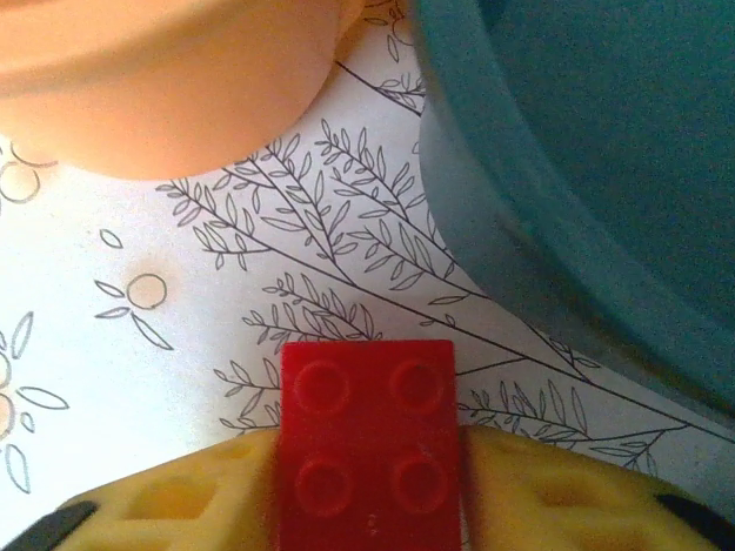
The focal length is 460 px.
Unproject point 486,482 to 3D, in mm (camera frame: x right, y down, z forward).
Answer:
(19, 34, 74)

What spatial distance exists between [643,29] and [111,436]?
156 mm

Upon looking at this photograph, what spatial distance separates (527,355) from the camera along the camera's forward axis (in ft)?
0.338

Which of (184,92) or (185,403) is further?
(185,403)

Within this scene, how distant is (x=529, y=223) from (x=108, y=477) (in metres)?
0.100

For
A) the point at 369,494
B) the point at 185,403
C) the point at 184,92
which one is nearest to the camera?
the point at 184,92

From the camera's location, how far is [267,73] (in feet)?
0.221

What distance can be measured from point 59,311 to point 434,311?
8.3 cm

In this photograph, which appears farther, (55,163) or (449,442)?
(55,163)

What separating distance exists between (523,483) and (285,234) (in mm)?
69

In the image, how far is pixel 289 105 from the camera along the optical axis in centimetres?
8.8

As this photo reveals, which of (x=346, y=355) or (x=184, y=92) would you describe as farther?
(x=346, y=355)

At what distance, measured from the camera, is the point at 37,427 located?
9.6 centimetres

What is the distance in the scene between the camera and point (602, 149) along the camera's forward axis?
10.7 centimetres

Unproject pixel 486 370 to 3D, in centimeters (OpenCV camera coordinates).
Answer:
(2.6, 2.1, 10.2)

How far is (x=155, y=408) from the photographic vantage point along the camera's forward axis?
0.321 feet

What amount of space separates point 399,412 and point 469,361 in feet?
0.093

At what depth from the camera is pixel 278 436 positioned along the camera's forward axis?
8.6 centimetres

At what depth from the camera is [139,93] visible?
5.4cm

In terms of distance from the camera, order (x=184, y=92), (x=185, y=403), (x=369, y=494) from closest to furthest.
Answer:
(x=184, y=92) → (x=369, y=494) → (x=185, y=403)

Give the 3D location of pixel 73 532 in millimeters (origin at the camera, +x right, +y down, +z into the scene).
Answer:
(-37, 32, 57)

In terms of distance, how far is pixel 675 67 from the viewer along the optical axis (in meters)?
0.111
